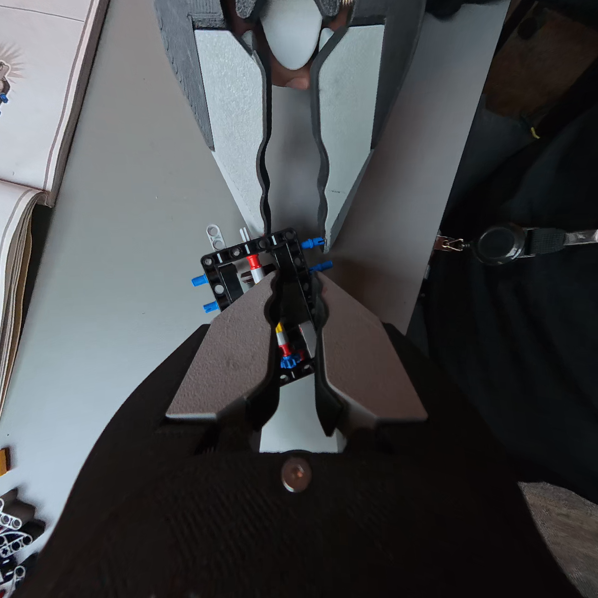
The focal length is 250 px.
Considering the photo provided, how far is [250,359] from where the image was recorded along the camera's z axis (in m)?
0.080

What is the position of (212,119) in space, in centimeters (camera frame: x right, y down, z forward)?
(-3.8, -7.9, 11.2)

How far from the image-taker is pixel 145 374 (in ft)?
0.595

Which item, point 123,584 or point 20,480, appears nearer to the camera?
point 123,584

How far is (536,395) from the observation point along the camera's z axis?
18.2cm

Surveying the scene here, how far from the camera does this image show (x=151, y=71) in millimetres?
190

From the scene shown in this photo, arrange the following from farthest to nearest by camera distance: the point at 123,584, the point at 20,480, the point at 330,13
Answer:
the point at 20,480 → the point at 330,13 → the point at 123,584

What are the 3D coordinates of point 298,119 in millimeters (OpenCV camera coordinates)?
(0, -133, 187)

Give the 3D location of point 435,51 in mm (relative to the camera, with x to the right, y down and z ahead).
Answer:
(102, -183, 186)

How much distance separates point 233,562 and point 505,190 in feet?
0.905

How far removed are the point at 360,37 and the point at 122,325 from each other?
8.26 inches

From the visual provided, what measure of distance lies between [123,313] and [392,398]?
191 millimetres

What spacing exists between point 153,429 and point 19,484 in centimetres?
22.3

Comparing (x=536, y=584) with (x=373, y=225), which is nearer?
(x=536, y=584)

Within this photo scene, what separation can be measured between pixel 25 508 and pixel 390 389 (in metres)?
0.268

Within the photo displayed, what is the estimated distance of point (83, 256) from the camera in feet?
0.608

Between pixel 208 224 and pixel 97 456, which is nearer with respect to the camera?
pixel 97 456

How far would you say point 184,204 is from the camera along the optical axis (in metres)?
0.186

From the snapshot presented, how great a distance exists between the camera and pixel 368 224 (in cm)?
18.3

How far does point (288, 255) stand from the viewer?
15.0 centimetres

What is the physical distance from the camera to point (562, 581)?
0.041 m

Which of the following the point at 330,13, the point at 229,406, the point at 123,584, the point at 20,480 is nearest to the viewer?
the point at 123,584
